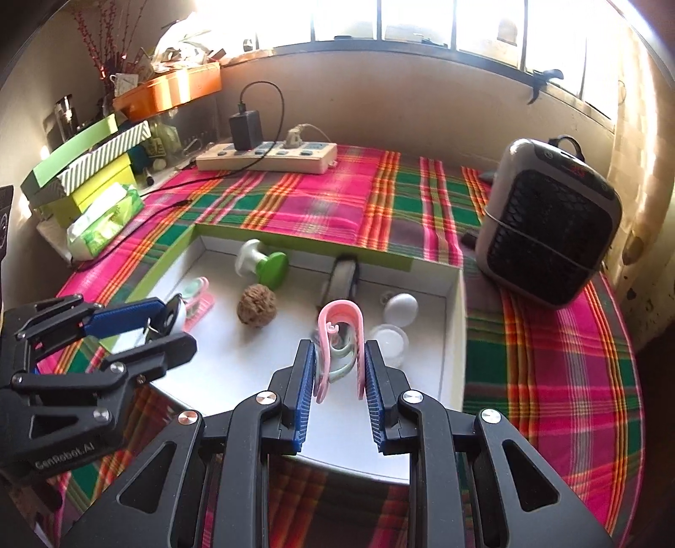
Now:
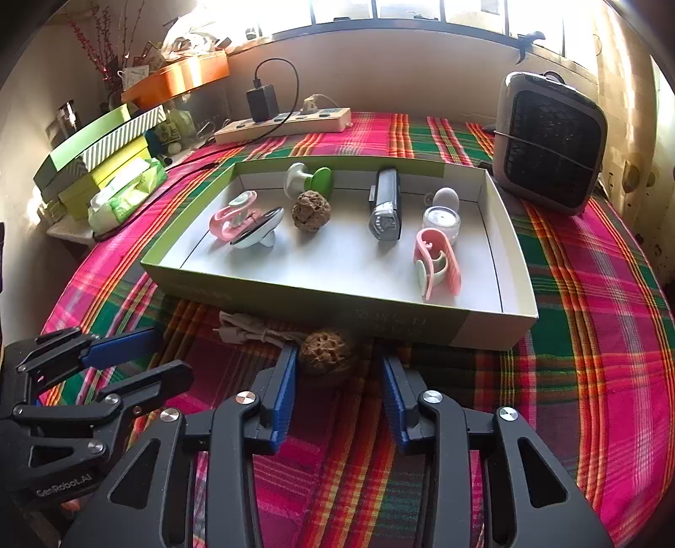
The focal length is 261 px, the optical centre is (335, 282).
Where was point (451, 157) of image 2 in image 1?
[434, 222]
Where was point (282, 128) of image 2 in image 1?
[261, 163]
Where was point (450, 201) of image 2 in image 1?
[405, 313]
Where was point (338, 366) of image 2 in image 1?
hidden
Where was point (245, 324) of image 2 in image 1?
hidden
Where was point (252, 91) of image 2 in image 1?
[235, 117]
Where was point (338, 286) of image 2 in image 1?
hidden
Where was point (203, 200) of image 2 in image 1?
[158, 271]
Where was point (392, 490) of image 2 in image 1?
out of view
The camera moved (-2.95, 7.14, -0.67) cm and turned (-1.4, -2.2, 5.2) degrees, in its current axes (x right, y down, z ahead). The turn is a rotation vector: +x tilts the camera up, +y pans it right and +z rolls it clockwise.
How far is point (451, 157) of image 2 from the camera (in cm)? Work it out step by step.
Match in image 1: (434, 222)
Lens distortion: too large to triangulate
Depth by eye ≈ 27.3 cm
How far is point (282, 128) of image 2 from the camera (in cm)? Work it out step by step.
Match in image 1: (261, 163)
Lens distortion: too large to triangulate
Depth by eye ≈ 37.4 cm
